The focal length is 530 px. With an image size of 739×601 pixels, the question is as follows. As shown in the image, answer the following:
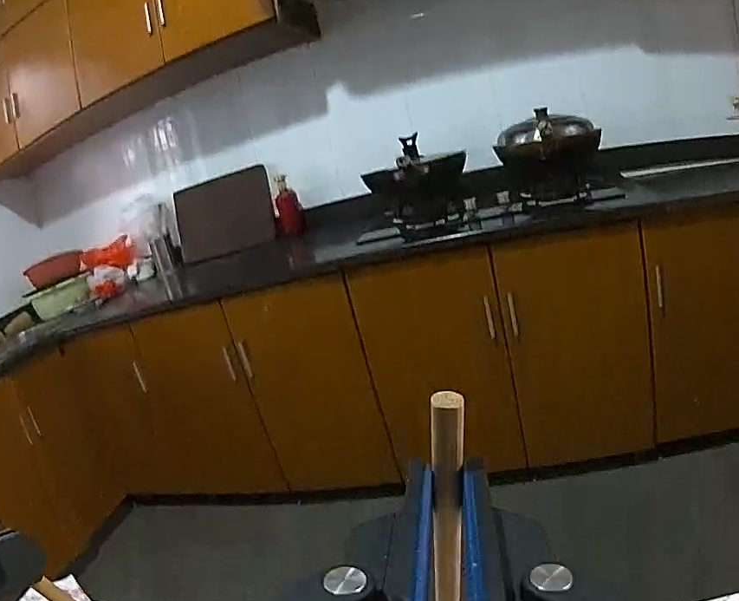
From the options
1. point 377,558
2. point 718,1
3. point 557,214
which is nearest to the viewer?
point 377,558

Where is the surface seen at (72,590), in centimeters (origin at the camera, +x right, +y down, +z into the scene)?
(-41.0, 36.3, 55.1)

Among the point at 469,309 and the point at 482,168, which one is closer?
the point at 469,309

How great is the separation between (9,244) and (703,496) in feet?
9.637

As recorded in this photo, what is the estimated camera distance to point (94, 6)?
5.088 ft

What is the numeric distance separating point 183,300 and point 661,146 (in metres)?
1.639

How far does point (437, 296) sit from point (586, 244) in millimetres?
398

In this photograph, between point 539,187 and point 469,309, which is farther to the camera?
point 539,187

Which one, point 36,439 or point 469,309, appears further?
point 36,439

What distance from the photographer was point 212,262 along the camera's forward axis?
1.979 metres

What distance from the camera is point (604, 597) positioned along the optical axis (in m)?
0.065

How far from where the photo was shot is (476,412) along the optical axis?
56.83 inches

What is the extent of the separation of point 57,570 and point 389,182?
1698 millimetres

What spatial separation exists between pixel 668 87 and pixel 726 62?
259 mm

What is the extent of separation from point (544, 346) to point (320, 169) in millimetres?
1053

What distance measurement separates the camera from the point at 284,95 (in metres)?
1.883

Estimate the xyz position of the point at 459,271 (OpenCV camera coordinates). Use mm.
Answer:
(225, -75, 1334)

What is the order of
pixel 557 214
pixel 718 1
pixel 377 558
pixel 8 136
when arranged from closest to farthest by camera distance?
pixel 377 558
pixel 557 214
pixel 718 1
pixel 8 136

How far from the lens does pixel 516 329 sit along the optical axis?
4.401 ft

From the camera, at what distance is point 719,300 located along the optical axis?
3.872 feet

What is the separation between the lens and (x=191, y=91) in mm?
1966

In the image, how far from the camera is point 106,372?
172.0cm

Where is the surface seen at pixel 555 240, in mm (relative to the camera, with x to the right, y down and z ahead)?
(451, -151, 1251)
